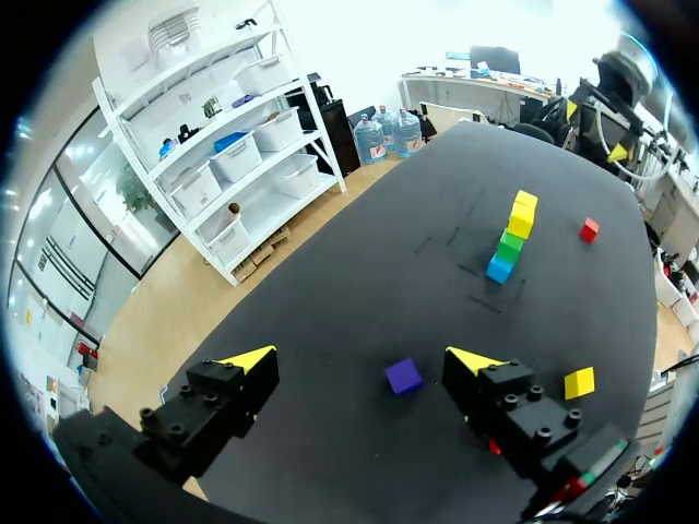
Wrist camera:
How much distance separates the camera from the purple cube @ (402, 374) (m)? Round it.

0.21 metres.

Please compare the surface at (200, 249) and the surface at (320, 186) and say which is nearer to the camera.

The surface at (200, 249).

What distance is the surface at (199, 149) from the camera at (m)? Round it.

1.19 metres.

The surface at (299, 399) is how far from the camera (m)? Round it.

0.24 metres.

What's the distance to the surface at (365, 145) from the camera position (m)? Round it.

1.90 metres.

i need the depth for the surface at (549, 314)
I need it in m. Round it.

0.22 metres.

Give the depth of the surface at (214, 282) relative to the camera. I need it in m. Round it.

1.56 metres.

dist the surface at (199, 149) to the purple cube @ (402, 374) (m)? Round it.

1.82 metres.

